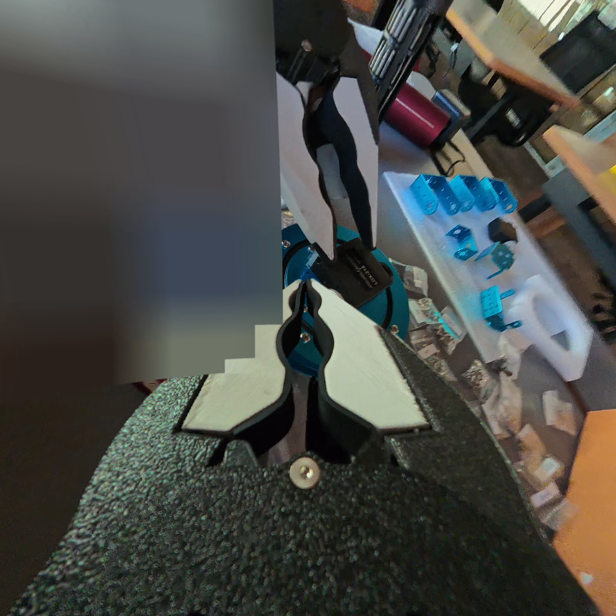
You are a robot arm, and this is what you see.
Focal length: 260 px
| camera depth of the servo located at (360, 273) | 16.5 centimetres |
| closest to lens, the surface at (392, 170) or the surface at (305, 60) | The surface at (305, 60) |
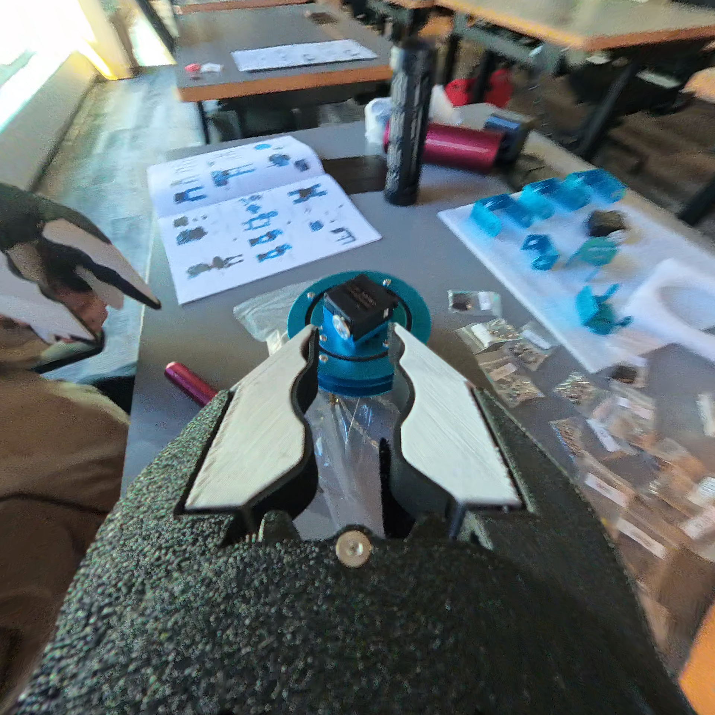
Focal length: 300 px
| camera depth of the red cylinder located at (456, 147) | 51.1 centimetres |
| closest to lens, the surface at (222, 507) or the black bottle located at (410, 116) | The surface at (222, 507) |
